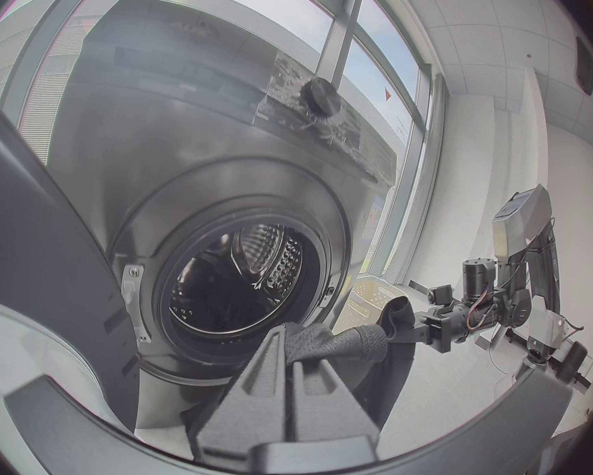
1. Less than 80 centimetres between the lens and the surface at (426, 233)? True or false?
False.
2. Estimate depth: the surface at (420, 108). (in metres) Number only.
1.569
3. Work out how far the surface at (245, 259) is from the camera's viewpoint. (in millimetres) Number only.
584
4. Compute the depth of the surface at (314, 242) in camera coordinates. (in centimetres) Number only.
31.7
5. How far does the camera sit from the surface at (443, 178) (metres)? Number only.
1.739
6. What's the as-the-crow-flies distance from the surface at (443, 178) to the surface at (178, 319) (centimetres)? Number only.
262.5
